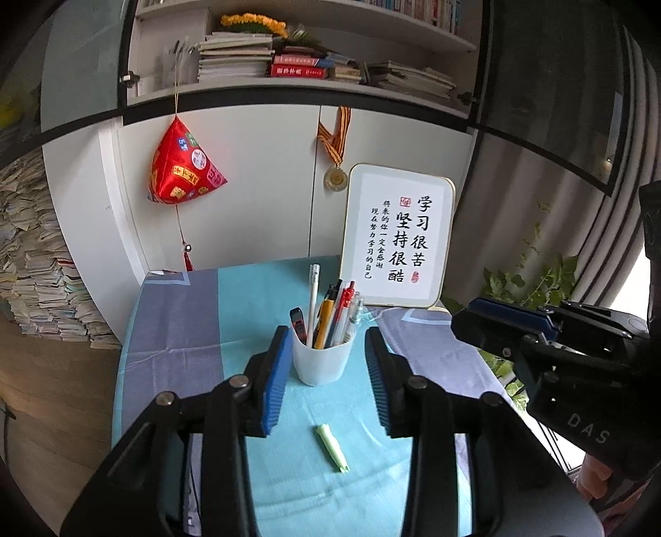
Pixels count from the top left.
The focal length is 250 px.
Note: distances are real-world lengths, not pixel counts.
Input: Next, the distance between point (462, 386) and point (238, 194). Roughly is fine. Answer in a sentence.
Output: That's roughly 63 cm.
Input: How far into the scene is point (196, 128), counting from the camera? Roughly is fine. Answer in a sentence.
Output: I'd estimate 45 cm.
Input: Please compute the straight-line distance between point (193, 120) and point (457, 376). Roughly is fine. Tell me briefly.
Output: Just about 72 cm.
